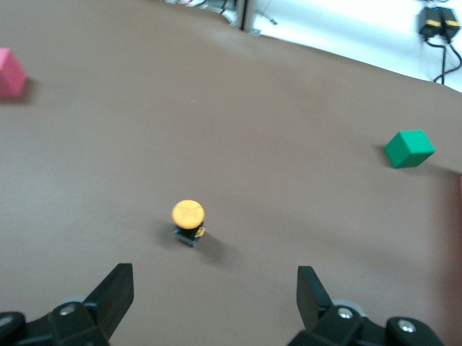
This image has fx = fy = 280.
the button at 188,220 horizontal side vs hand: left
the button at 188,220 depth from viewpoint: 352 mm
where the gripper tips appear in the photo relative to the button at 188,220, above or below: below
